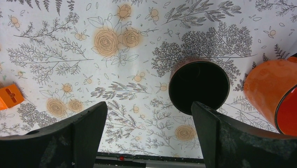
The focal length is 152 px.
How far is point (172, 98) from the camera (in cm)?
17.7
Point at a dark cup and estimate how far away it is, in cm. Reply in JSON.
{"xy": [199, 87], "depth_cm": 23.3}
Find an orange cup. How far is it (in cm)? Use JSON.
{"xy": [268, 89], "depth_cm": 18.9}
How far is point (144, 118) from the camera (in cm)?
29.1
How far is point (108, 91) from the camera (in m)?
0.28
